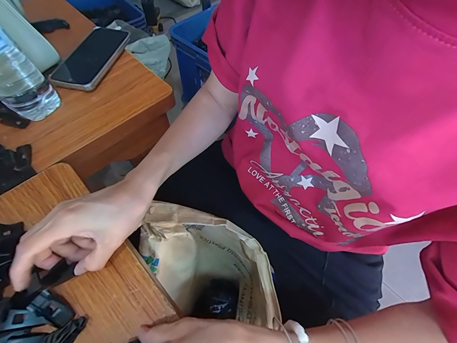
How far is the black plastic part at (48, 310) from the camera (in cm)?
22.8
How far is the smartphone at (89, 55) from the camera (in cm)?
43.0
